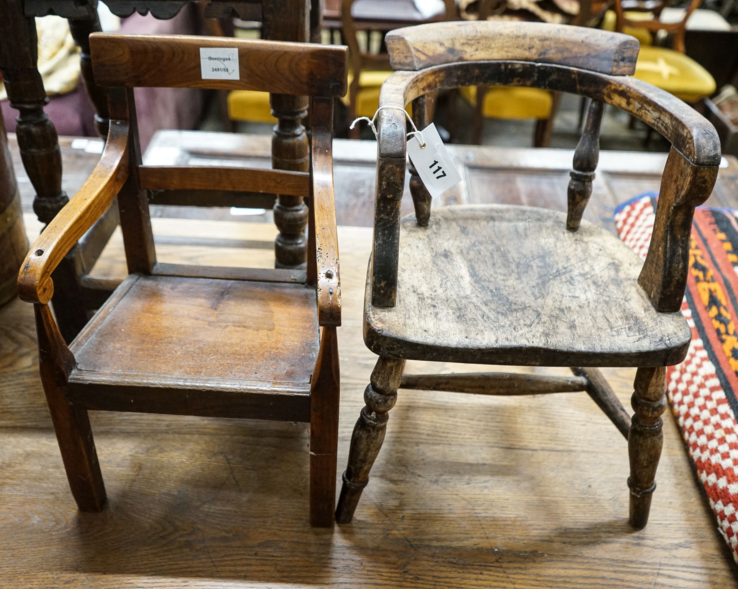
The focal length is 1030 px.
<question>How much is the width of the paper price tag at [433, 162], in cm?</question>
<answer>3.4 cm</answer>
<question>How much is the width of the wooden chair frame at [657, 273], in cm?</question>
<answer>30.5 cm</answer>
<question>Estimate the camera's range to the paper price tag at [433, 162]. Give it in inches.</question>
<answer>38.7 in</answer>
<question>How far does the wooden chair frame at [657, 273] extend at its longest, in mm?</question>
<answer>491 mm</answer>
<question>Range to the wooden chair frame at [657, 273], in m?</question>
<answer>0.946 m</answer>
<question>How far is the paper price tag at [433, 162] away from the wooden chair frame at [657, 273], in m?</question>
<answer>0.234 m</answer>
